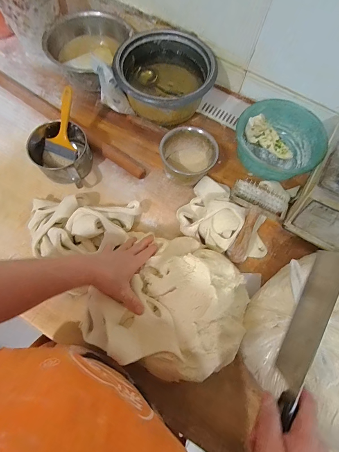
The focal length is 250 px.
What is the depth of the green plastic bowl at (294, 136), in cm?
62.3
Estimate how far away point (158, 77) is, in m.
0.591
